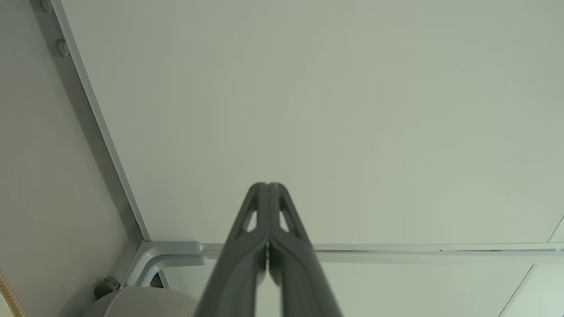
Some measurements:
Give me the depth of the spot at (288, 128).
69.7 cm

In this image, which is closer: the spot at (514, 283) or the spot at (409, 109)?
the spot at (409, 109)

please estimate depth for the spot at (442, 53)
60.5 cm

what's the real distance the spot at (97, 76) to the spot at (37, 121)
15.0 cm

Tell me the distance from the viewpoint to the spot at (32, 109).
56.6 cm

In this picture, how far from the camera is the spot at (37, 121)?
57.6 cm

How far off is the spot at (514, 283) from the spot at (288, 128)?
88.0 cm

